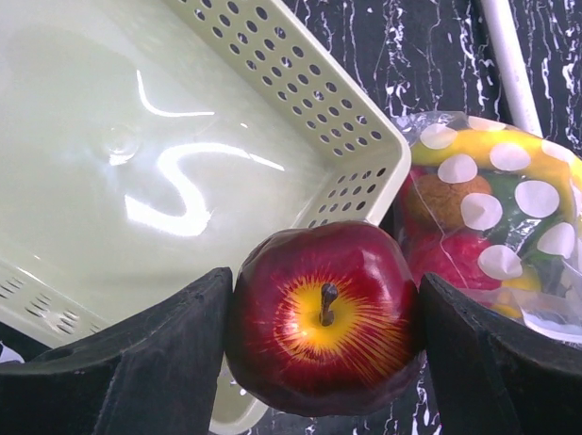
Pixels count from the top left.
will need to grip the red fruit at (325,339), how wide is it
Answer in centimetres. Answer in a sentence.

From the image, the width of the red fruit at (325,339) is estimated at 6.1 cm.

